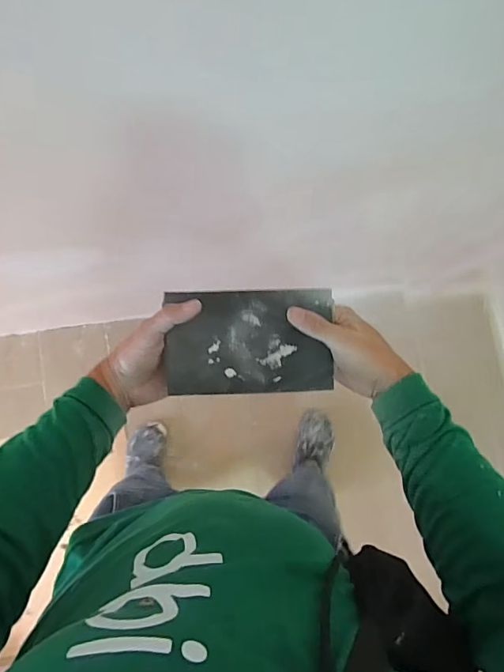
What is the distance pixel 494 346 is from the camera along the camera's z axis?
5.069ft

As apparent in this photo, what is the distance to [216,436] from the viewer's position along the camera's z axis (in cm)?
143.6

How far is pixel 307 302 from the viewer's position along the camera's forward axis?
49.7 centimetres

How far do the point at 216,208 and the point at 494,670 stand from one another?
1.067 meters

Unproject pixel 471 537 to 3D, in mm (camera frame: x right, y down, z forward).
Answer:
(198, 181, 400)

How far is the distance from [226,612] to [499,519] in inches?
10.79

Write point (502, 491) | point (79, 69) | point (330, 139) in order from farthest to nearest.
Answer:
point (330, 139) > point (79, 69) > point (502, 491)

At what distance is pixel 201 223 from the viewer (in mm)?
1180

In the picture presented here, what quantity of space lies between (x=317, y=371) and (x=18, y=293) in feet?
3.511

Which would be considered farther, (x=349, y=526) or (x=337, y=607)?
(x=349, y=526)

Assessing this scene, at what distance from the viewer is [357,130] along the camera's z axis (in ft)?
3.941

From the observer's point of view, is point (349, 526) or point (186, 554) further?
point (349, 526)

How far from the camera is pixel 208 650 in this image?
21.8 cm

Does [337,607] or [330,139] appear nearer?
[337,607]

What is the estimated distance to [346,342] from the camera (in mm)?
485

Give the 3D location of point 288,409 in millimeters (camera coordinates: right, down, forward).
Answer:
(123, 247, 1484)

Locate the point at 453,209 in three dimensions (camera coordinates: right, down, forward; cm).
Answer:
(61.3, -38.4, 135.4)

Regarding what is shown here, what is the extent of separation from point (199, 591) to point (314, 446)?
113.3 cm

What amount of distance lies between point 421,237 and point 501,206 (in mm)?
233

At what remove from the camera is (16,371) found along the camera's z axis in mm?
1426

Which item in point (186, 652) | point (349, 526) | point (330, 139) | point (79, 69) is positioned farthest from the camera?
point (349, 526)

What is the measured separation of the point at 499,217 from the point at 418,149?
315mm

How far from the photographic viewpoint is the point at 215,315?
477 mm
